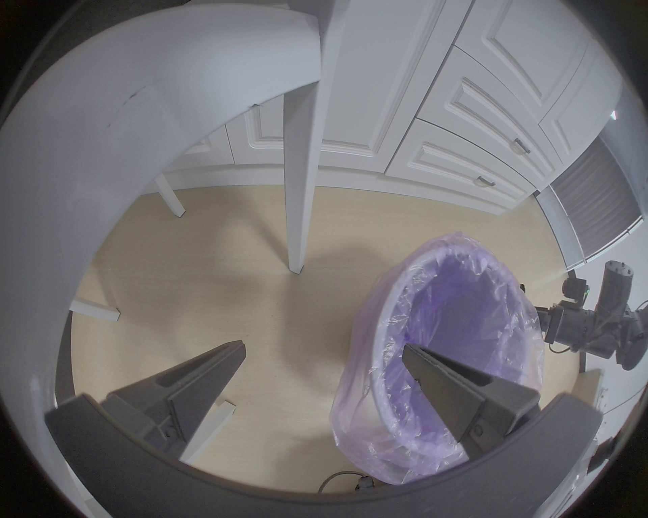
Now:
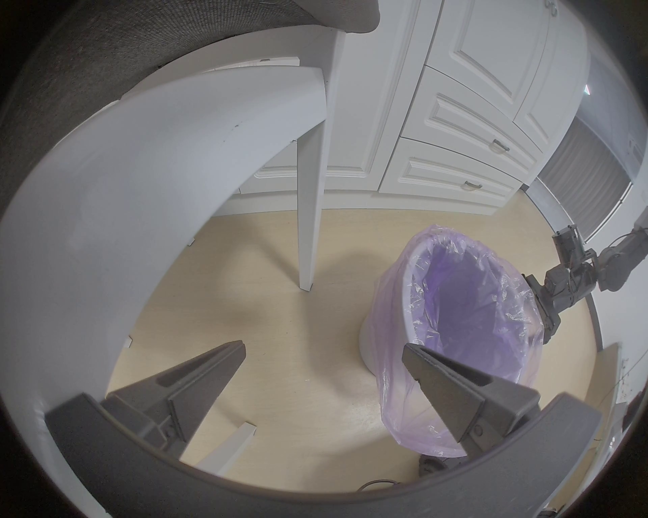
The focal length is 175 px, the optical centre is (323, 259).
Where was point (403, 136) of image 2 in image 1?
[419, 117]
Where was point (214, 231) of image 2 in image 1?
[206, 203]
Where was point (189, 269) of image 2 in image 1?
[178, 242]
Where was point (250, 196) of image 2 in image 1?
[245, 167]
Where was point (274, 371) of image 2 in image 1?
[256, 353]
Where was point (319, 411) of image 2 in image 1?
[297, 397]
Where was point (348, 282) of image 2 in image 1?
[341, 268]
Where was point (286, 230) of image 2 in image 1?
[281, 206]
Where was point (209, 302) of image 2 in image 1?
[196, 278]
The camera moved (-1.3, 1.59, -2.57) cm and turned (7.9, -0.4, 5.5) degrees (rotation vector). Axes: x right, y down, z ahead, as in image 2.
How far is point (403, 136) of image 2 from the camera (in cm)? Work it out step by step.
Match in image 1: (419, 117)
Lens distortion: too large to triangulate
Estimated depth ≈ 35.6 cm
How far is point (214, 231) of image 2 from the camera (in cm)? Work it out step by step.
Match in image 1: (206, 203)
Lens distortion: too large to triangulate
Estimated depth ≈ 46.8 cm
